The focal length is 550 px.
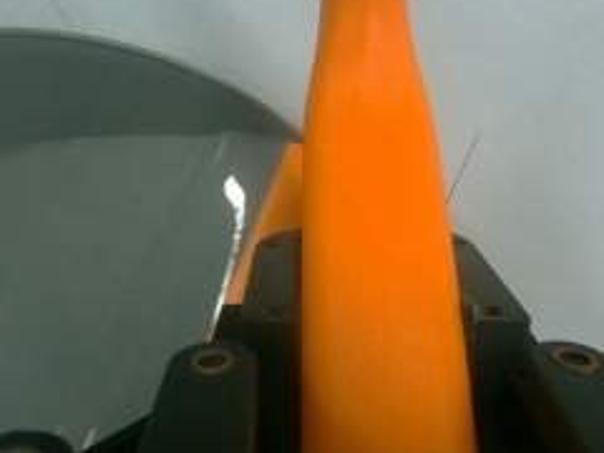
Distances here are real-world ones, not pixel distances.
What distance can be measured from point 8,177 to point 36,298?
1.74 inches

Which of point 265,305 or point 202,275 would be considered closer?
point 265,305

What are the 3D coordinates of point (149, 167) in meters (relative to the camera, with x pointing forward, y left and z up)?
(0.171, 0.047, 0.018)

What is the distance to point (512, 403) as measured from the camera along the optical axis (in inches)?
2.93

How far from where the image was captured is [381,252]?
0.080 m

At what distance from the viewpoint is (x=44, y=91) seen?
17.3 centimetres

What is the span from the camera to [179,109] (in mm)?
179

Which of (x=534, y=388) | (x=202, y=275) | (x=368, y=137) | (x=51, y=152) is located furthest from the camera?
(x=51, y=152)

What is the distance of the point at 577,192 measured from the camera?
0.509 feet

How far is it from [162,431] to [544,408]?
0.045 meters

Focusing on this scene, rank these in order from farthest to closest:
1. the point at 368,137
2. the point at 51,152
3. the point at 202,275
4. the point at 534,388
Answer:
the point at 51,152 > the point at 202,275 > the point at 368,137 > the point at 534,388

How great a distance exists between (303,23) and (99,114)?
7.5 cm

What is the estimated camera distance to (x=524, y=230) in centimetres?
15.1

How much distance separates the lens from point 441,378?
0.235 ft

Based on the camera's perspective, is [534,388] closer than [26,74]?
Yes

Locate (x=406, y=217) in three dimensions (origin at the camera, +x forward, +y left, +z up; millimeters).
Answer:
(83, -16, 1)

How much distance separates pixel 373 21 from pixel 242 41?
102mm

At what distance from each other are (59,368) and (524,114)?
0.504ft

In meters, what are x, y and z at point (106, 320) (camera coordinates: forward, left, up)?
(0.151, 0.054, -0.026)

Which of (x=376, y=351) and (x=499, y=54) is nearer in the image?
(x=376, y=351)

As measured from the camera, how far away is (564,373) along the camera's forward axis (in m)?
0.068

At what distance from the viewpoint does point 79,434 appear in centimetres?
13.8
